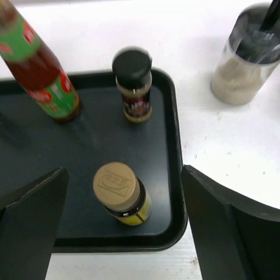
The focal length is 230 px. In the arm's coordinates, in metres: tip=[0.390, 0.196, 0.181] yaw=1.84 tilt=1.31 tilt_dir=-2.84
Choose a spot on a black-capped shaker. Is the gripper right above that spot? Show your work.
Black-capped shaker: at (250, 58)
Going straight down, the gripper lands at: (123, 171)
Offset right in the picture ~ 0.126 m
Offset up in the picture ~ 0.134 m
Picture right, in the arm's axes = (cos(yaw), sin(yaw)) = (cos(1.84), sin(1.84)) = (-0.266, 0.964)
Picture up, in the arm's axes = (-sin(yaw), cos(yaw)) = (-0.964, -0.266)
Move = offset right * picture right + offset up * picture up = 0.126 * (-0.266, 0.964) + 0.134 * (-0.964, -0.266) = (-0.163, 0.086) m
Target = tip + move = (0.390, 0.196) + (-0.163, 0.086) = (0.227, 0.282) m
Distance to move = sqrt((-0.163)**2 + 0.086**2) = 0.184 m
Lined up (within 0.02 m)? 0.184 >= 0.02, so no
